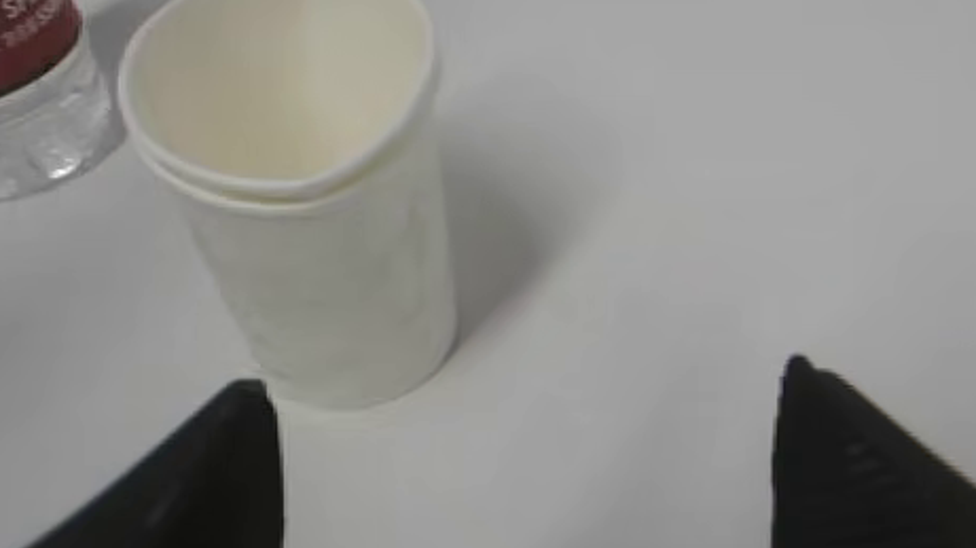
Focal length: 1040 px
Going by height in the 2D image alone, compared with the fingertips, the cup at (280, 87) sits higher.
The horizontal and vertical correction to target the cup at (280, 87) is 5.5 centimetres left and 0.1 centimetres up.
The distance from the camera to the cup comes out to 24.5 centimetres.
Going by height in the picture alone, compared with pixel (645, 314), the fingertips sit lower.
